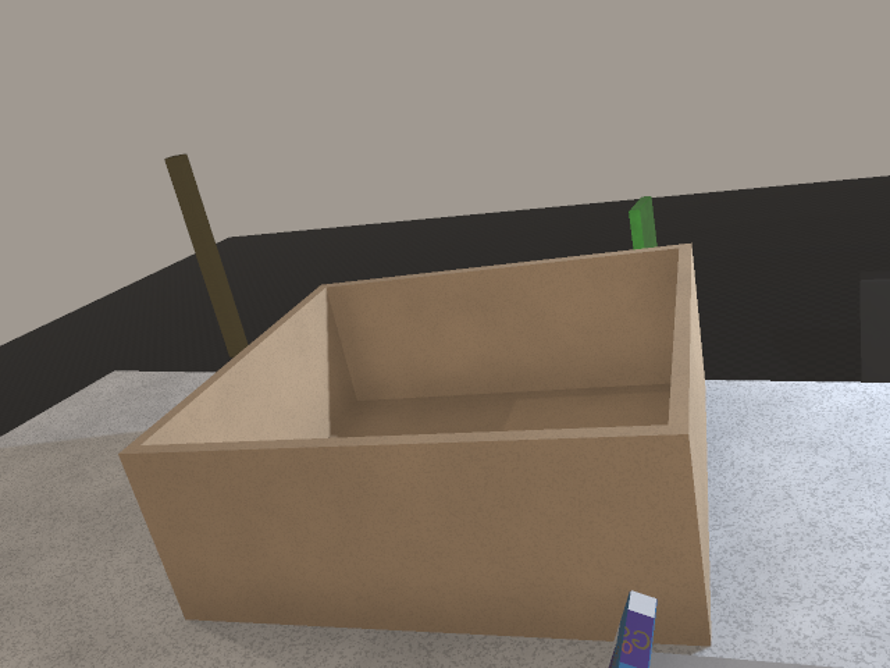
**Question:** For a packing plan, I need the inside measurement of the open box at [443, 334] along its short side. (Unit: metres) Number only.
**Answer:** 0.24

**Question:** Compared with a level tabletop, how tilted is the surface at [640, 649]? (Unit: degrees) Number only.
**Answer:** 20

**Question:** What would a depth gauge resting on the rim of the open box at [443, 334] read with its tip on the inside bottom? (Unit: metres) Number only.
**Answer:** 0.10

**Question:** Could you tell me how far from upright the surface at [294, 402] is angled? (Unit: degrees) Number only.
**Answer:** 0

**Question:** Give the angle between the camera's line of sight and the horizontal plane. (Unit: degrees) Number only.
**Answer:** 21

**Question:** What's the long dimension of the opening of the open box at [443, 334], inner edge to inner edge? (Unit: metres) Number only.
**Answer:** 0.27

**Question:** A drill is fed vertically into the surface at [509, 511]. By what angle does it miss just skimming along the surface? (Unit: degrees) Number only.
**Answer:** 0

